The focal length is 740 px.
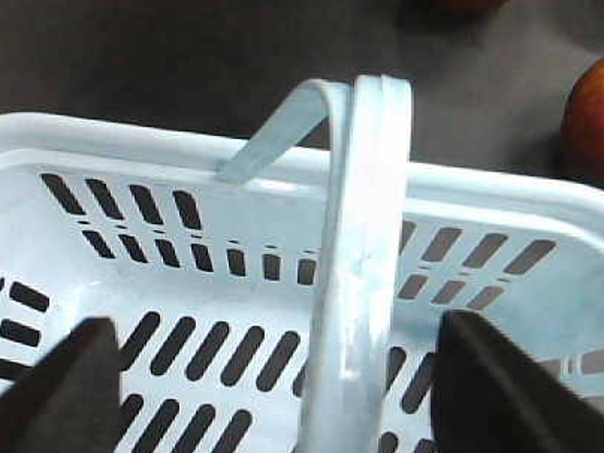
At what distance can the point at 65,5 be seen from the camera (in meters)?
0.439

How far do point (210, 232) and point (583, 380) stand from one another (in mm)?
155

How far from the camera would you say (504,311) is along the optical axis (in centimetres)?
33.5

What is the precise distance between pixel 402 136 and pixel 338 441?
0.196 ft

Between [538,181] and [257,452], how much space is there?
196 millimetres

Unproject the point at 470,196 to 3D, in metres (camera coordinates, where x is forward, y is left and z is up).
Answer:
(0.245, -0.056, 0.010)

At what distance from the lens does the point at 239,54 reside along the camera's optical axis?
43.2 cm

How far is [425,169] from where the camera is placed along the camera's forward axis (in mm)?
241

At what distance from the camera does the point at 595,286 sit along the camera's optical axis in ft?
0.890

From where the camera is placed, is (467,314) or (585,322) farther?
(585,322)

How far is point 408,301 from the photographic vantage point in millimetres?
355

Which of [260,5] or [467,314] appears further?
[260,5]

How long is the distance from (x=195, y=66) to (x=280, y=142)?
0.239m

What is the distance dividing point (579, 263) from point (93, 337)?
0.692 feet

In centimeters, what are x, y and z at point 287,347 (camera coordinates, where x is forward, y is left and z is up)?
(37.3, 0.7, -6.1)

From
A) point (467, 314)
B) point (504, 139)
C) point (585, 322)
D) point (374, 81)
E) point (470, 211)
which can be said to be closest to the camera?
point (467, 314)

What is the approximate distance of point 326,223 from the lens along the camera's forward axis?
145 mm

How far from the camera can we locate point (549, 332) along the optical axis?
0.314 m

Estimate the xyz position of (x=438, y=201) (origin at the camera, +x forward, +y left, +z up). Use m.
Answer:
(0.249, -0.046, 0.008)

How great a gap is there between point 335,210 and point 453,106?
0.298m

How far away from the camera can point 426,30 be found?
0.438 metres

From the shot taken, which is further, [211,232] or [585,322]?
[211,232]

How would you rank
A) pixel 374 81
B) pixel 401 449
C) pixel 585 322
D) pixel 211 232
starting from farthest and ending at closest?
pixel 401 449 > pixel 211 232 > pixel 585 322 > pixel 374 81
